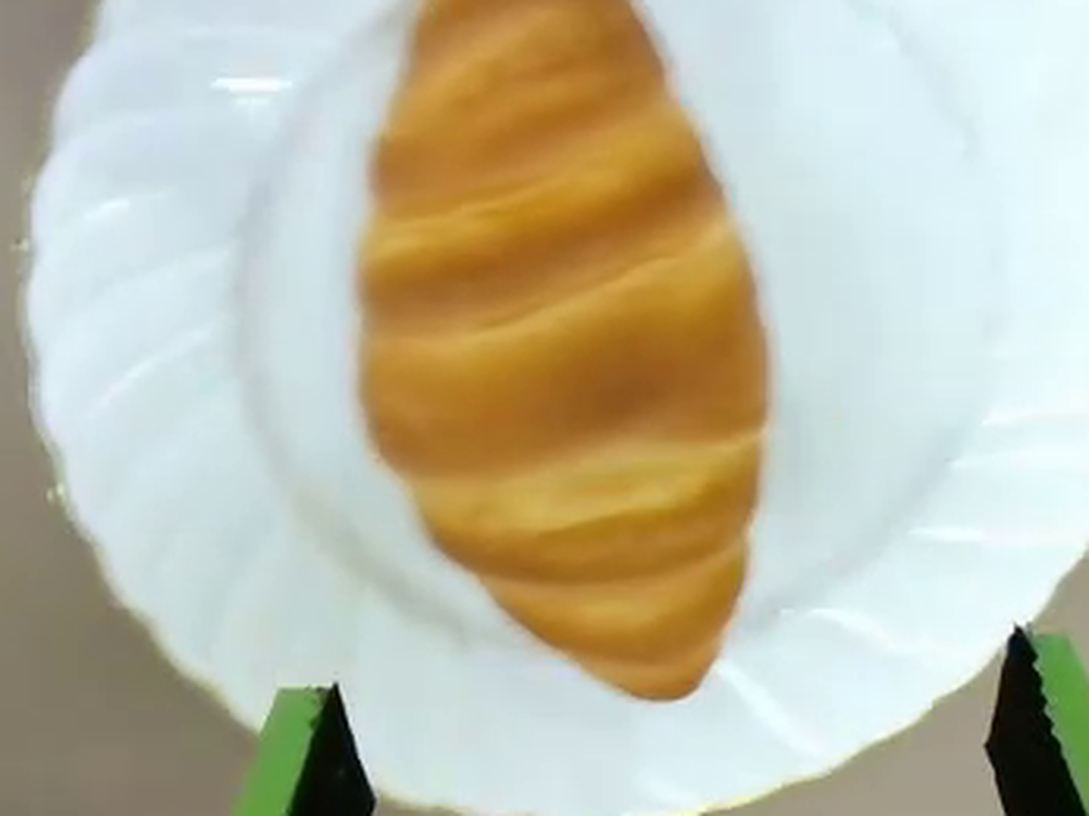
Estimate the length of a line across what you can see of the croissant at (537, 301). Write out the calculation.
Real size ≈ 6.3 cm
Opposite edges: (362, 301), (754, 301)
Apparent size = 754 - 362 = 392 px
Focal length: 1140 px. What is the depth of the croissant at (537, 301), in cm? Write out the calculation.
Distance from the camera = focal length · real size / apparent size = 1140 · 6.3 / 392 = 18.3 cm
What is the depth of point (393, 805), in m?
0.257
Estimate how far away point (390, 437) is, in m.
0.184
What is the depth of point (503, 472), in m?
0.176
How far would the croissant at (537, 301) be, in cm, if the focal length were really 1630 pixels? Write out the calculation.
Distance from the camera = focal length · real size / apparent size = 1630 · 6.3 / 392 = 26.2 cm
